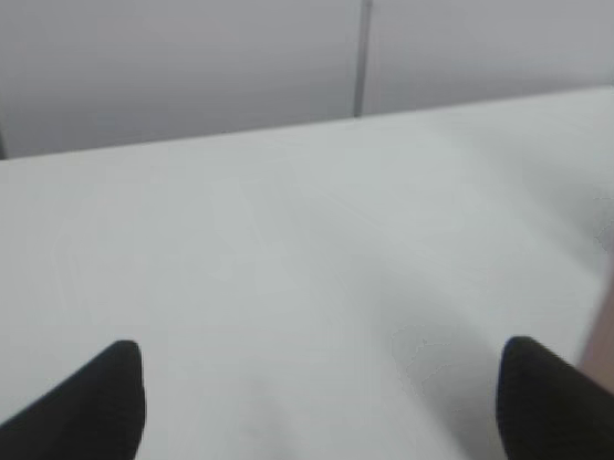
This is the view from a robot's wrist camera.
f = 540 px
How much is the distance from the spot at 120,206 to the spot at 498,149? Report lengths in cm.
31.9 cm

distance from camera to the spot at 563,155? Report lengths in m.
0.479 m

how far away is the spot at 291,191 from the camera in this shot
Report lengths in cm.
39.7 cm

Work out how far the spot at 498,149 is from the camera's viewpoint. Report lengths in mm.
478 mm

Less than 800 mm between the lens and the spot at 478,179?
yep

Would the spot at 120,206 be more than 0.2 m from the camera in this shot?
yep

